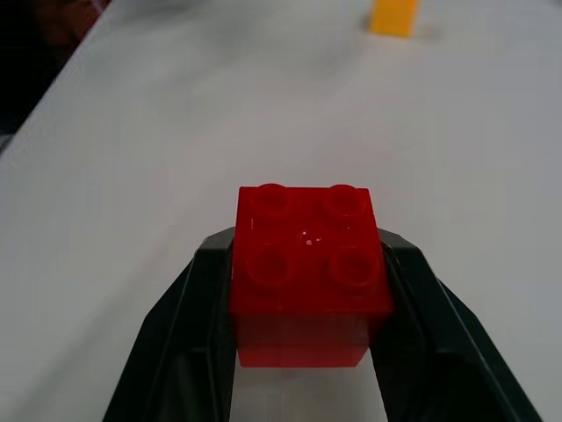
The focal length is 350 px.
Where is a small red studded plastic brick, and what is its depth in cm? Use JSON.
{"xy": [304, 272], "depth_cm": 6.9}
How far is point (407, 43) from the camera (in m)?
0.248
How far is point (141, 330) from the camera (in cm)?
6.0
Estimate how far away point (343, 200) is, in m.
0.079
